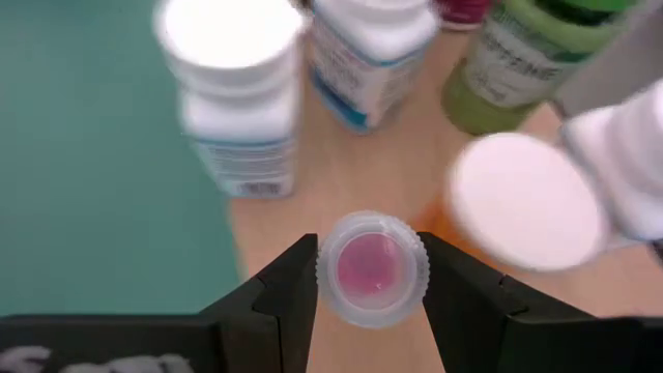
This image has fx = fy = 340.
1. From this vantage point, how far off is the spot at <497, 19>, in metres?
0.14 metres
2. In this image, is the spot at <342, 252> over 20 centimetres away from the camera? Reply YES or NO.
NO
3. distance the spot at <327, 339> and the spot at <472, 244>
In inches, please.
3 inches
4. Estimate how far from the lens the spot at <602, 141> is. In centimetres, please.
11 centimetres
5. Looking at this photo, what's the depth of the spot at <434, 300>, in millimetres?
88 millimetres
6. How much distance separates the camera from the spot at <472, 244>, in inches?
4 inches
